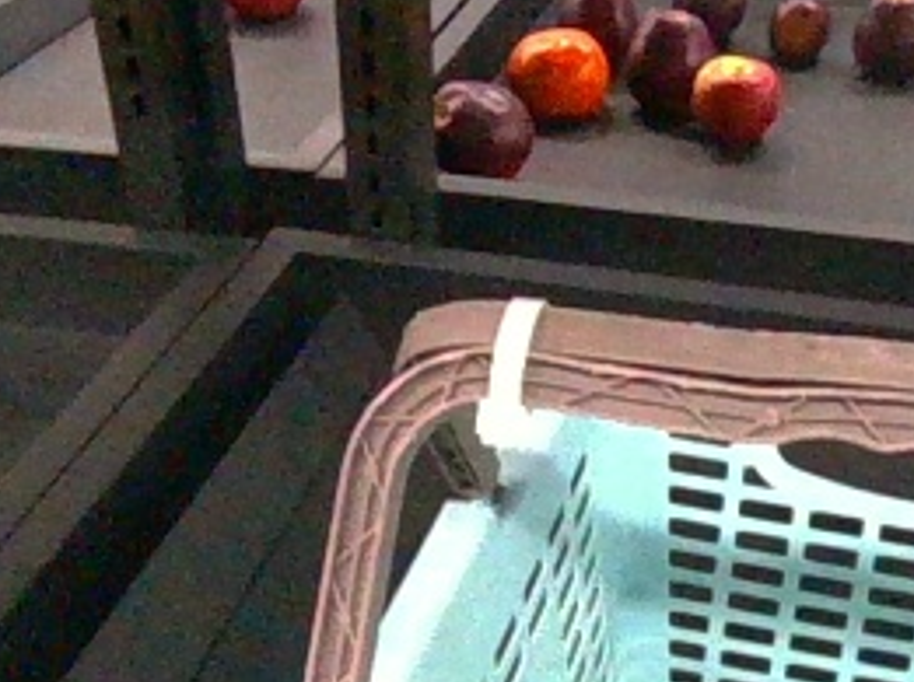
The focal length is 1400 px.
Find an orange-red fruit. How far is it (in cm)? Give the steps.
Location: (558, 68)
Endpoints: (506, 76), (607, 76)
Span in pixels = 607 - 506 = 101 px
Physical span ≈ 8.5 cm
Distance from the camera = focal length · physical span / span in pixels = 1400 · 8.5 / 101 = 117.8 cm
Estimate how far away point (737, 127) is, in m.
1.14
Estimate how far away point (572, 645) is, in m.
0.51
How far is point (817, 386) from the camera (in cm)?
30.4
